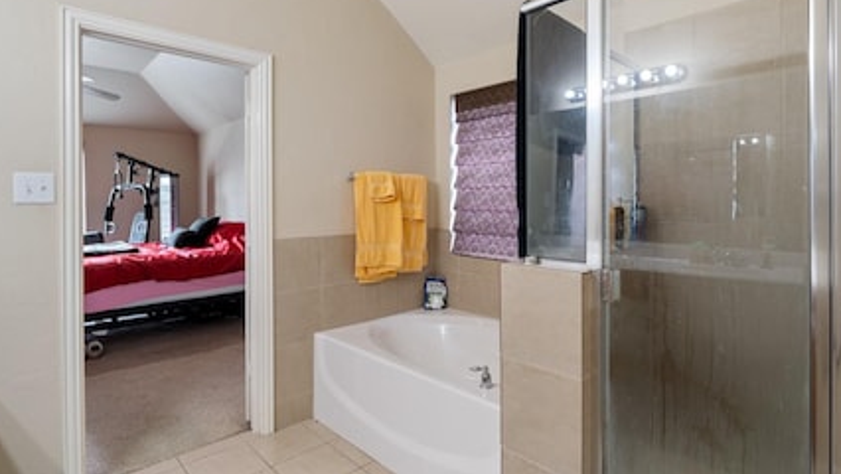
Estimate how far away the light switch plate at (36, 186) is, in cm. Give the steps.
Endpoints: (11, 188), (55, 188)
True span ≈ 16.0 cm
Apparent span = 55 - 11 = 44 px
Focal length ≈ 450 px
Distance = focal length * true span / apparent span = 450 * 16.0 / 44 = 163.6 cm
